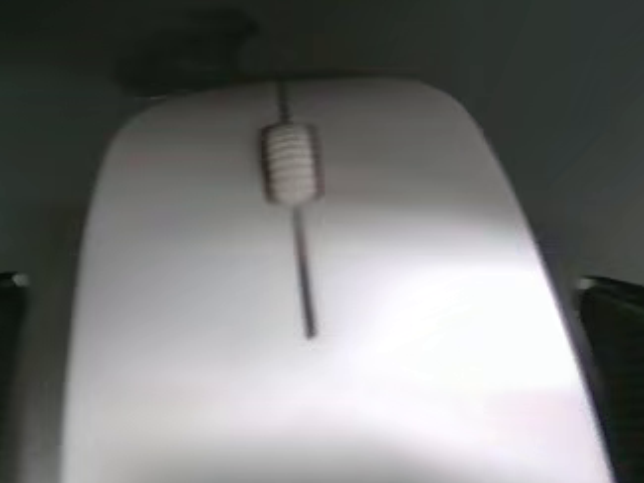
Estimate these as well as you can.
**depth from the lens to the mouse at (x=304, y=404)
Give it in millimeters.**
~76 mm

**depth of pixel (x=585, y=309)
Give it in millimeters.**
~104 mm

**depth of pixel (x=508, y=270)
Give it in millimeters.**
~90 mm

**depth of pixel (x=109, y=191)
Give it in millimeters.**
~95 mm

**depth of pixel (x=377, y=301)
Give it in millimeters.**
~85 mm

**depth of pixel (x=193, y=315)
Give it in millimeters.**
~81 mm

